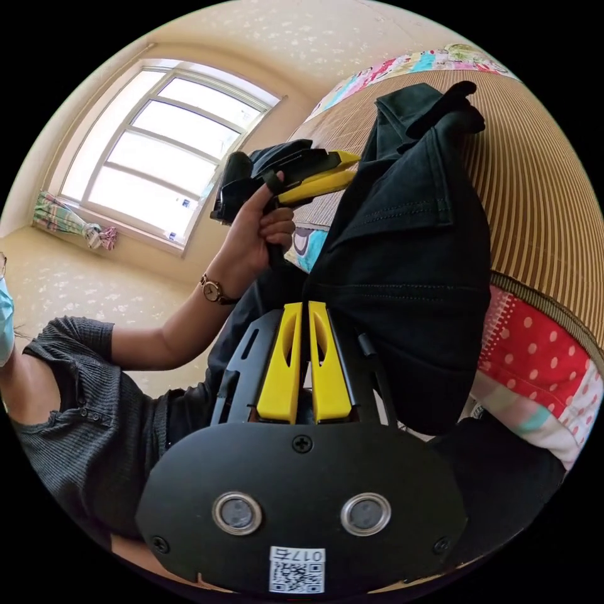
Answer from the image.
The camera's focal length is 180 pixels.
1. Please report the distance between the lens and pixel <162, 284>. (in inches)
It's about 52.1 inches away.
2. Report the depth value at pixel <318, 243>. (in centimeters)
That's 30.5 centimeters.
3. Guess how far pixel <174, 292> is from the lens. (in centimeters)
Estimated at 135.4 centimeters.
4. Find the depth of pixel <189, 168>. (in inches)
46.2 inches from the camera.
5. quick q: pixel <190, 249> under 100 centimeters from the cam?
No.
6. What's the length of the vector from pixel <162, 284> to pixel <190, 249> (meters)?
It comes to 0.424 meters.
